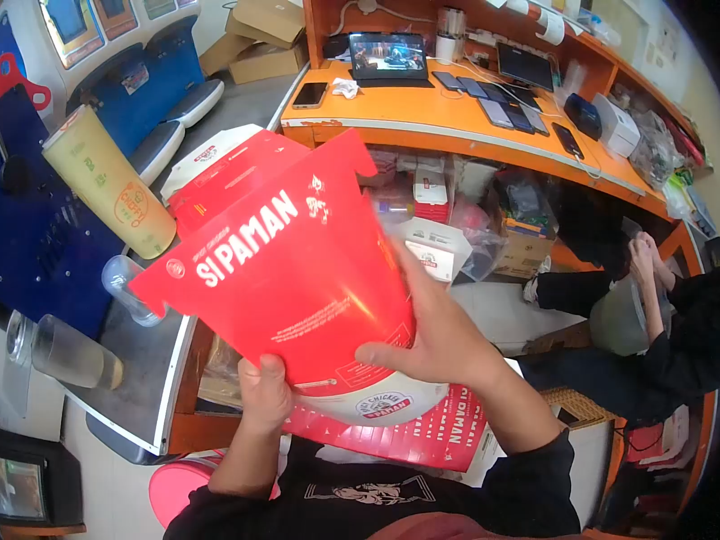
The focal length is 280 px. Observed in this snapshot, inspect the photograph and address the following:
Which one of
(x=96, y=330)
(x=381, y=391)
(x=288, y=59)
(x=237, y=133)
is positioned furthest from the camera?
(x=288, y=59)

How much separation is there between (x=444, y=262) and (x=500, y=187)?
54.5 cm

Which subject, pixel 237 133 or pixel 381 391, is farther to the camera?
pixel 237 133

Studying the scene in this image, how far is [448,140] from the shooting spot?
2.079 ft

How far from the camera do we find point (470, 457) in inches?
13.18

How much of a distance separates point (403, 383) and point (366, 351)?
0.092m

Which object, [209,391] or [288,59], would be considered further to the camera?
[288,59]

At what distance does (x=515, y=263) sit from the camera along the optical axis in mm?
1060

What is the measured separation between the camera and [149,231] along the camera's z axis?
1.268 ft

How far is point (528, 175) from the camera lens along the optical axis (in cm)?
104.9

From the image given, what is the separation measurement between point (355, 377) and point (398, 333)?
0.063m

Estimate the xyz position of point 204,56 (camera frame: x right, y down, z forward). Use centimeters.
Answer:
(-57.3, -83.7, 71.1)

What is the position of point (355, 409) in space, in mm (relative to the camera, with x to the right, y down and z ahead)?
(-1, 174, 316)

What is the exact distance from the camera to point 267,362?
0.765ft

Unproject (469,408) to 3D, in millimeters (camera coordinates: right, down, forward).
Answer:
(178, 215, 375)

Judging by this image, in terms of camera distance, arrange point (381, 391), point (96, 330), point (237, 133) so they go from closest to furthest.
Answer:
1. point (381, 391)
2. point (96, 330)
3. point (237, 133)

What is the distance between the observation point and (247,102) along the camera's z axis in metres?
0.699

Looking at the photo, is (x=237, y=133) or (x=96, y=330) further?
(x=237, y=133)

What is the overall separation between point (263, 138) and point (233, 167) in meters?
0.110

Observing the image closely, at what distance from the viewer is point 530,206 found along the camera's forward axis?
1064mm

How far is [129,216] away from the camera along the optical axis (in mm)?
329

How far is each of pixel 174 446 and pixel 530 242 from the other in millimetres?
1258

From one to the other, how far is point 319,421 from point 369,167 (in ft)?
1.312
